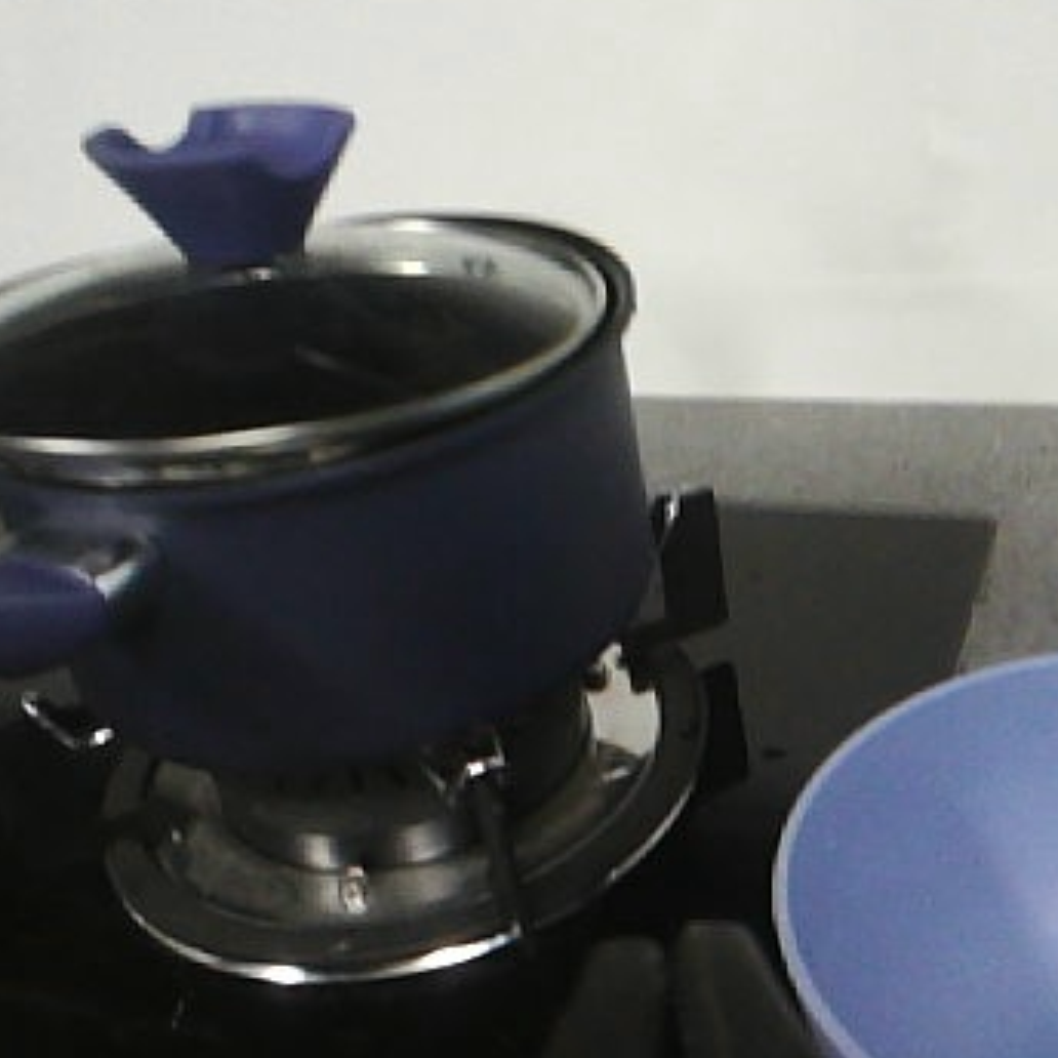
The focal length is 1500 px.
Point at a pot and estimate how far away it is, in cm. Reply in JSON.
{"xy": [318, 484], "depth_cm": 31.3}
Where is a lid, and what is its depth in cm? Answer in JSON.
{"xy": [72, 404], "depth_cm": 33.8}
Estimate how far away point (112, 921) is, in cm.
41.9
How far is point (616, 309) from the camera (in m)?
0.370
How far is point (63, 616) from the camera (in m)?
0.309
